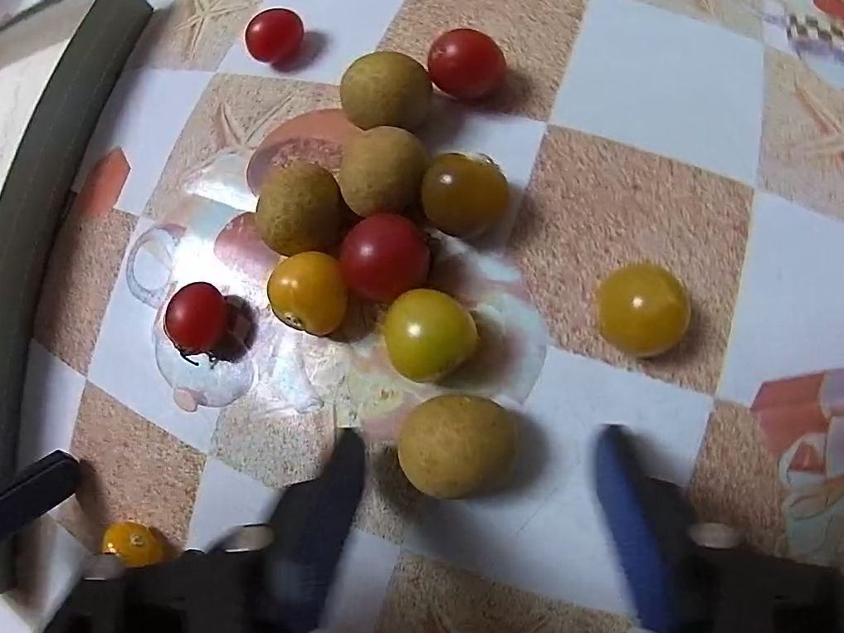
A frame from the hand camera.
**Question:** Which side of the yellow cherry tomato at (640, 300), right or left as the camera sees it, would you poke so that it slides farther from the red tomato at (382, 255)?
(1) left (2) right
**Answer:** (1)

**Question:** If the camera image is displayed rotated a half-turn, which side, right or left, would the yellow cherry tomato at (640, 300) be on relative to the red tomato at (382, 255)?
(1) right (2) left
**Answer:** (2)

